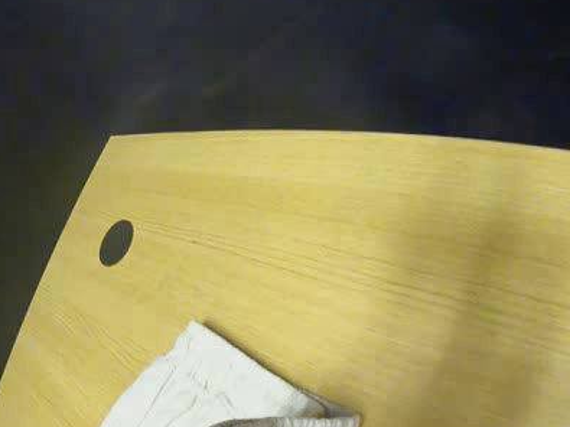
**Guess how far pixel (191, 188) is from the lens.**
16.3 inches.

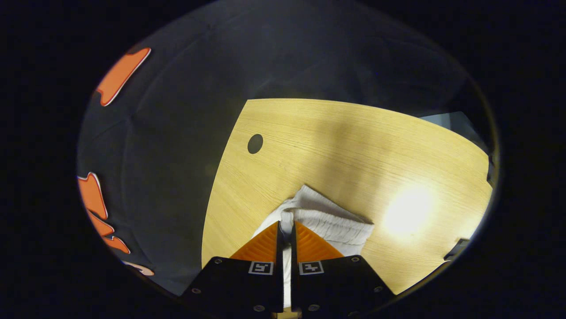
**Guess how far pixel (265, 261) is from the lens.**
2.8 inches.

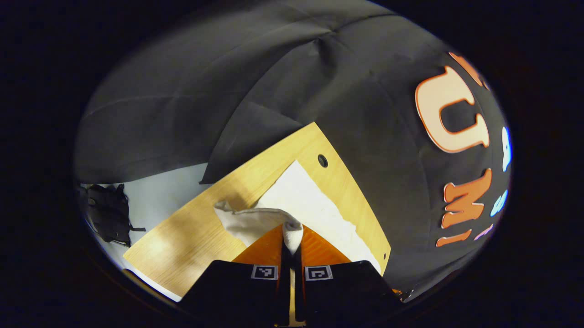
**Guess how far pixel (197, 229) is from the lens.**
7.5 inches.

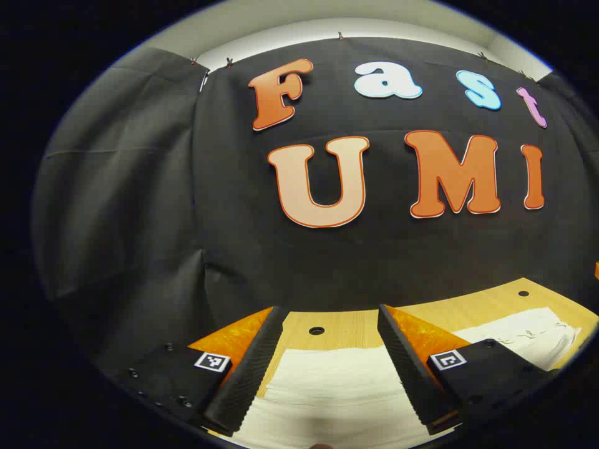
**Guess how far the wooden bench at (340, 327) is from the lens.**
24.5 inches.

